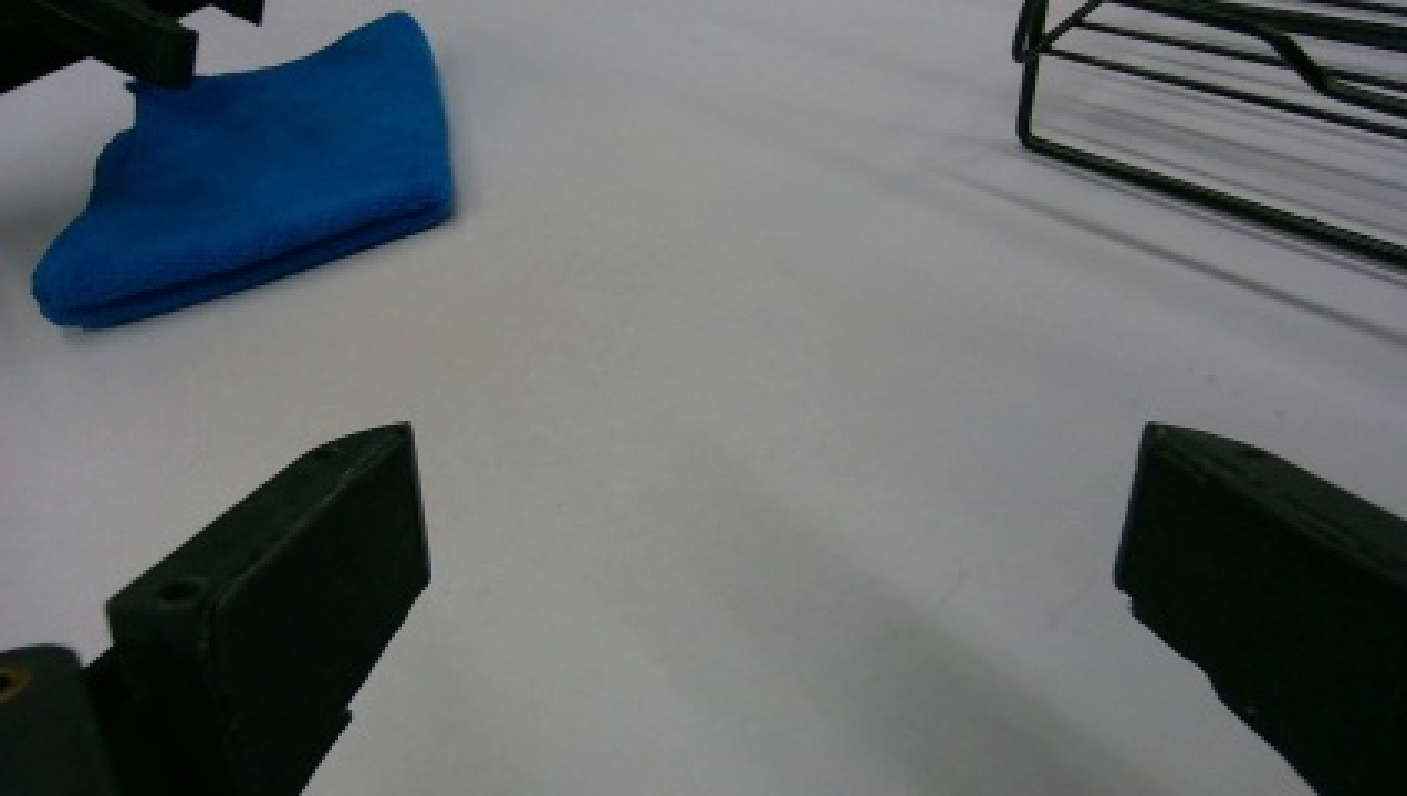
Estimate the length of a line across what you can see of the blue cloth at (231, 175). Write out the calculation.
Actual span ≈ 15.1 cm
Endpoints: (73, 219), (444, 118)
Apparent span = √((444 - 73)² + (219 - 118)²) = 385 px
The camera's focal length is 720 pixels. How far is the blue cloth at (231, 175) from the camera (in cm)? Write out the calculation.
Depth = focal length · actual span / apparent span = 720 · 15.1 / 385 = 28.2 cm
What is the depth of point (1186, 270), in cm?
19.2
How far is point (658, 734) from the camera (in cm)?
14.3
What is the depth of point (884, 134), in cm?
25.6
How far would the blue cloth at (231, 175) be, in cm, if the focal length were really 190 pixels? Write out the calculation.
Depth = focal length · actual span / apparent span = 190 · 15.1 / 385 = 7.5 cm
